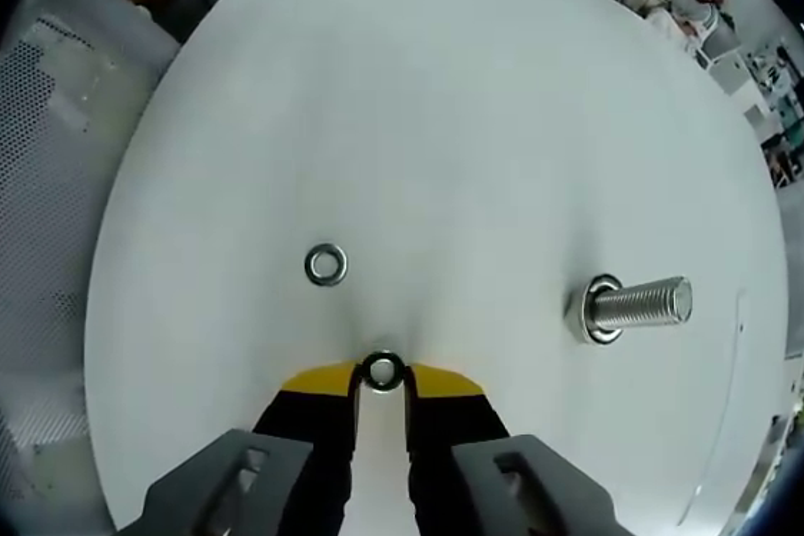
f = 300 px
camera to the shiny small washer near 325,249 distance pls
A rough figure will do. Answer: The shiny small washer near 325,249 sits about 13 cm away.
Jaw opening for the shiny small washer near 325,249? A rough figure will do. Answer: It measures about 2 cm.
